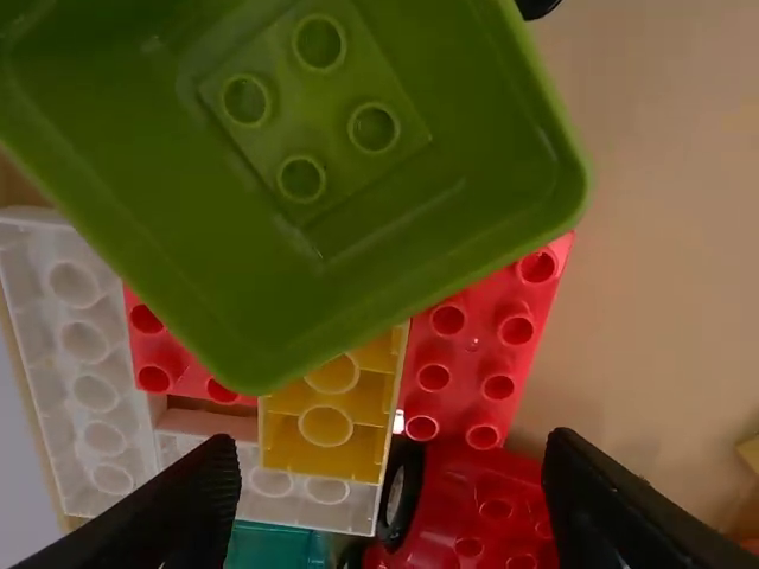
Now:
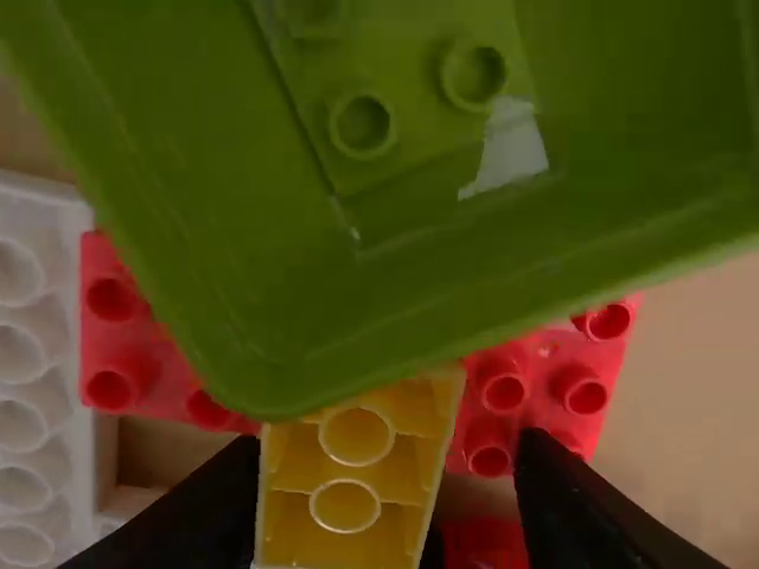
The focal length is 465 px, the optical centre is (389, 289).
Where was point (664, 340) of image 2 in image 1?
[595, 298]
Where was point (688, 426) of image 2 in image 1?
[627, 369]
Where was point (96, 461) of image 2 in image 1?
[153, 417]
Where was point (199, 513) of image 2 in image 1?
on the gripper
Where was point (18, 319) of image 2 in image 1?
[85, 317]
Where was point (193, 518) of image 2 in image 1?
on the gripper
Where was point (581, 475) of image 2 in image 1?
on the gripper
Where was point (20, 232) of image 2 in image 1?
[78, 255]
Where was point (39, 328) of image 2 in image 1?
[100, 323]
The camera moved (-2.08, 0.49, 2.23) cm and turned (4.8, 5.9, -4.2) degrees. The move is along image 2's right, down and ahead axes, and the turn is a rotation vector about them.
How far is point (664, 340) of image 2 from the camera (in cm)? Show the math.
Match in image 1: (595, 298)
Lens distortion: small
Corrected for the turn = (595, 298) rotated by (-4.8, -5.9, 4.2) degrees = (539, 349)
Shift in x = 539 - 664 = -125 px
Pixels from centre = 539 - 389 = 150 px
Depth = (focal length * move right - pixels from centre * move ahead) / shift = (465 * (-2.08) - 150 * 2.23) / (-125) = (-967.2 - 334.5) / (-125) = -1301.7 / (-125) = 10.4 cm
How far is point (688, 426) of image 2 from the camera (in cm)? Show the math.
Match in image 1: (627, 369)
Lens distortion: small
Corrected for the turn = (627, 369) rotated by (-4.8, -5.9, 4.2) degrees = (566, 420)
Shift in x = 566 - 688 = -122 px
Pixels from centre = 566 - 389 = 177 px
Depth = (focal length * move right - pixels from centre * move ahead) / shift = (465 * (-2.08) - 177 * 2.23) / (-122) = (-967.2 - 394.71) / (-122) = -1361.91 / (-122) = 11.2 cm
